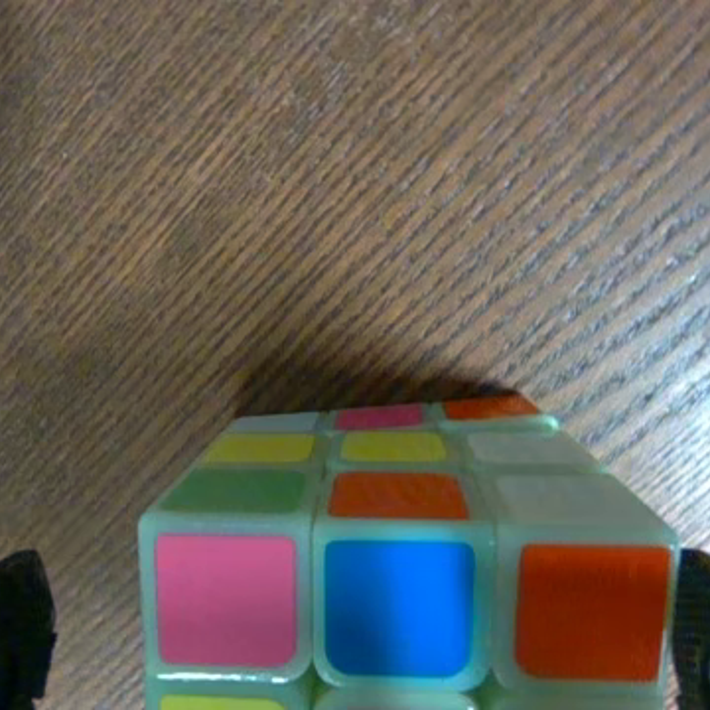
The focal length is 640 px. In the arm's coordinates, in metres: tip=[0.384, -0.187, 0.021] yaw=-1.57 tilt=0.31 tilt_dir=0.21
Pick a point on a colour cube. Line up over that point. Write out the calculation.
Colour cube: at (401, 551)
Going straight down, the gripper lands at: (340, 587)
Offset right in the image ≈ 0.008 m
Offset up in the image ≈ 0.019 m
Image right, in the arm's axes = (cos(yaw), sin(yaw)) = (cos(-1.57), sin(-1.57)) = (0.001, -1.000)
Image up, in the arm's axes = (-sin(yaw), cos(yaw)) = (1.000, 0.001)
Move = offset right * image right + offset up * image up = 0.008 * (0.001, -1.000) + 0.019 * (1.000, 0.001) = (0.019, -0.008) m
Goal = tip + move = (0.384, -0.187) + (0.019, -0.008) = (0.403, -0.195) m
Distance to move = sqrt(0.019^2 + (-0.008)^2) = 0.021 m
Lined up already (within 0.02 m)? 0.021 >= 0.02, so no
